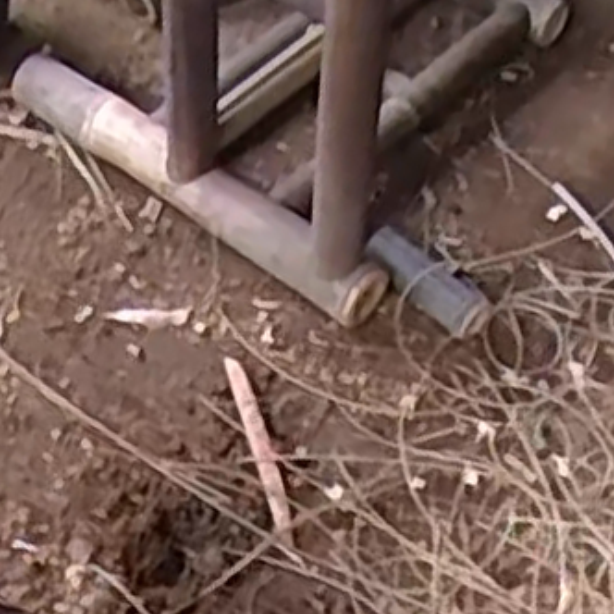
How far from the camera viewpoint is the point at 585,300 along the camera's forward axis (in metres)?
1.611

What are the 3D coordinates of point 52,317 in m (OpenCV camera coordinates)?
(-0.314, 0.012, 1.565)

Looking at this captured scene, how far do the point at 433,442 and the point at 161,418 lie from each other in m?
0.316

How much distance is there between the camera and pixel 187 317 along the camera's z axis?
5.121ft

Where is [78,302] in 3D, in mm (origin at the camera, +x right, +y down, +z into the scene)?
(-286, -6, 1584)

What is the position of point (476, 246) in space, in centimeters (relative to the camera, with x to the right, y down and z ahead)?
(22.3, -7.9, 167.7)

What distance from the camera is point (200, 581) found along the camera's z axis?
1350 millimetres

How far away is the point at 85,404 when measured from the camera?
1.479 meters

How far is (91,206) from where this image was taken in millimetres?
1683

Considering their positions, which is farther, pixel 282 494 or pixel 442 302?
pixel 442 302

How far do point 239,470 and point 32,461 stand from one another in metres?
0.233

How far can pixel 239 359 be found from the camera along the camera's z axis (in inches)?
60.55

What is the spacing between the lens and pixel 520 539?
140.2cm

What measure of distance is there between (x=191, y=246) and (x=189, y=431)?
0.292 metres

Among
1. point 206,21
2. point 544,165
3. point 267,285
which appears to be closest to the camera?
point 206,21

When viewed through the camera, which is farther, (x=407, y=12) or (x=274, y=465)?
(x=407, y=12)

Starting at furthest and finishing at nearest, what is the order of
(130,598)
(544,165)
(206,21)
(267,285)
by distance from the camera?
(544,165)
(267,285)
(206,21)
(130,598)

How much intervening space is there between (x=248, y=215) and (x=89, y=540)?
17.98 inches

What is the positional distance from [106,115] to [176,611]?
0.672 m

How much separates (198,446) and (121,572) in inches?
6.95

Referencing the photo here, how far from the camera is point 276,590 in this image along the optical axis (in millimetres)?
1344

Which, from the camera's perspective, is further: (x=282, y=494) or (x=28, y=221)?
(x=28, y=221)

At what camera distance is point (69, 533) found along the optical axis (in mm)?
1367
